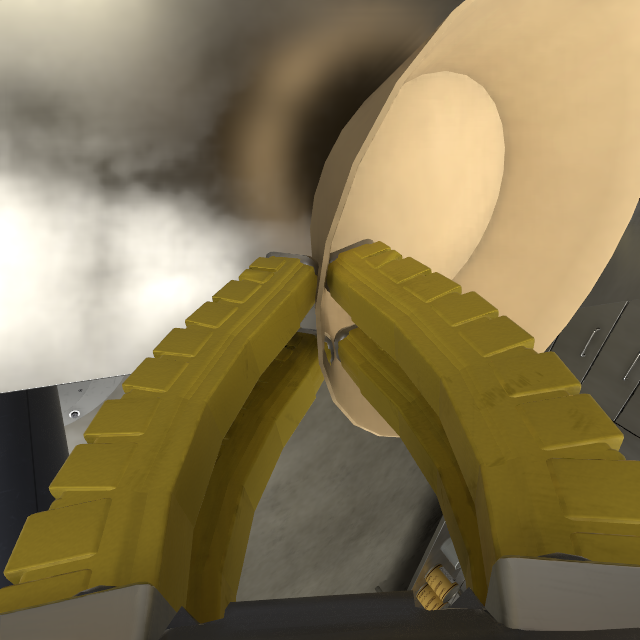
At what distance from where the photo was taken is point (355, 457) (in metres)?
2.15

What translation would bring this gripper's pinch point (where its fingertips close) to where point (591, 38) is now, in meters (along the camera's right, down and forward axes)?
(0.101, -0.104, 0.016)

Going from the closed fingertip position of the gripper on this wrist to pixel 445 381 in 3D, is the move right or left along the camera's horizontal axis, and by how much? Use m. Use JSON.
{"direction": "right", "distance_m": 0.021}

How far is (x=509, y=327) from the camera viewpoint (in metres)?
0.09

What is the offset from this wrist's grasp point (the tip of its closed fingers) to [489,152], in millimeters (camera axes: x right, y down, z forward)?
(84, -82, 71)

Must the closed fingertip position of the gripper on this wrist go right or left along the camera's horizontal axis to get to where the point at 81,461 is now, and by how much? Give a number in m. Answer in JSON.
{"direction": "left", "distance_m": 0.046}

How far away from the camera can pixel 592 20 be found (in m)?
0.15

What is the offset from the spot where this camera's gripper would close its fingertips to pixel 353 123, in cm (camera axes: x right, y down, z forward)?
(0.9, -6.4, 0.0)

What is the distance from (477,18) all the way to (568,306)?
164mm

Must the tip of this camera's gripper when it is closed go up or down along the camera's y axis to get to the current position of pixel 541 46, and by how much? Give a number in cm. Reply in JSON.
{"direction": "up", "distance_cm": 10.4}

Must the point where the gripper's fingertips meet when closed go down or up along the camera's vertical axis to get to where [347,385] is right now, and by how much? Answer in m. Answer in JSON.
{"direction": "down", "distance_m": 0.030}

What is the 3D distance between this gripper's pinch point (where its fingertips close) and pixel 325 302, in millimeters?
26

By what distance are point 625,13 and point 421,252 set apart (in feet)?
0.39

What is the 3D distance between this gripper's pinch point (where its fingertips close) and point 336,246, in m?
0.05

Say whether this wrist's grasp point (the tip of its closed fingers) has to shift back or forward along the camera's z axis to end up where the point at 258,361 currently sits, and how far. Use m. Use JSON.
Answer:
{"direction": "back", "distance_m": 0.038}

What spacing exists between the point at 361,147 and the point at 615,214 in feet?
0.59

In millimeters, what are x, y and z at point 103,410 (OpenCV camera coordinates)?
(-45, 19, 88)

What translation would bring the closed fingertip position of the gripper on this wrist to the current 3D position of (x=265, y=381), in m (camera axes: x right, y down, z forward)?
(-0.020, 0.023, -0.015)

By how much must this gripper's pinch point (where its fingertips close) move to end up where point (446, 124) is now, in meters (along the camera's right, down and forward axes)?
(0.054, -0.084, 0.046)

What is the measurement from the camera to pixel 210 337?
10.4 cm
